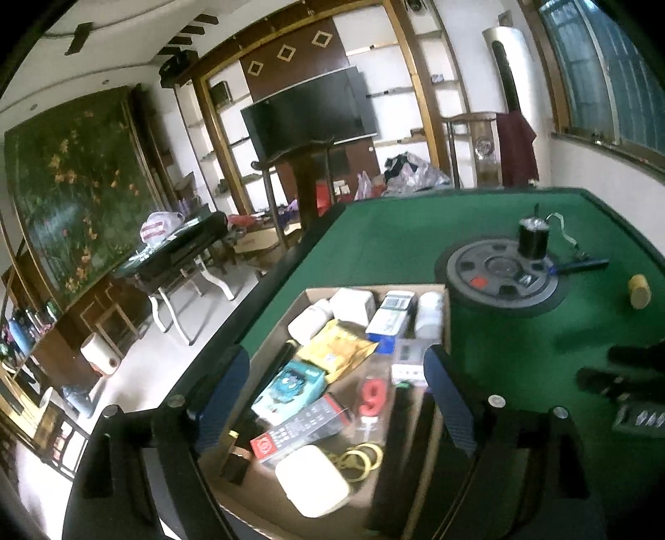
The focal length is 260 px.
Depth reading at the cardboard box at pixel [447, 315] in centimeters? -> 25.1
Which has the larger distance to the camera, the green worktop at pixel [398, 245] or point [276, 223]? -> point [276, 223]
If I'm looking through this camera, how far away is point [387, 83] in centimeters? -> 159.4
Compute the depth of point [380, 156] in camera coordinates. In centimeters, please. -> 201.8
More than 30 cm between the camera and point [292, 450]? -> no
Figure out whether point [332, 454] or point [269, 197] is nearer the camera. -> point [332, 454]
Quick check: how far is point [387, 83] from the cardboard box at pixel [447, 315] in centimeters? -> 215.9
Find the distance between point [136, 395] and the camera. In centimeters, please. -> 123.7
